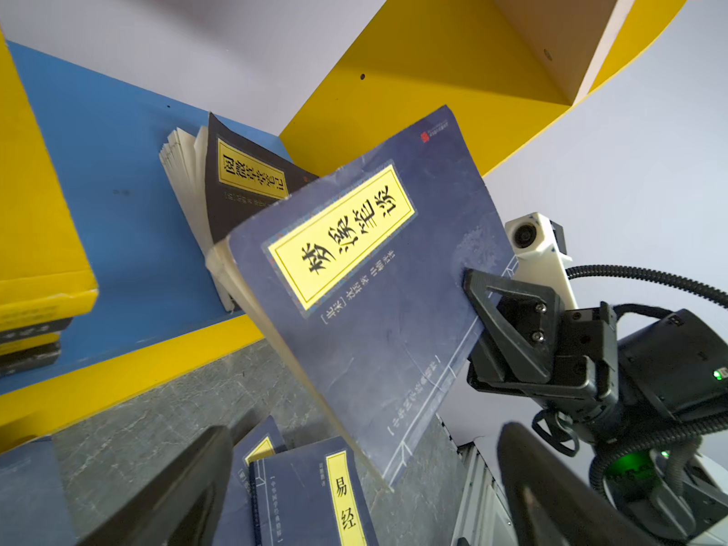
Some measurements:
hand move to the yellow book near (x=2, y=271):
left: 4.2 in, then up: 1.8 in, then forward: 0.8 in
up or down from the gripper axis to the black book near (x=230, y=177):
up
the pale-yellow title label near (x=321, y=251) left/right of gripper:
left
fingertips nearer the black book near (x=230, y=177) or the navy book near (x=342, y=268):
the navy book
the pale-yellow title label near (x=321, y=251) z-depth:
4.9 in
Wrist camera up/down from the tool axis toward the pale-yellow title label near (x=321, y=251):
up
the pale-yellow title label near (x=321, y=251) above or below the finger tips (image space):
above
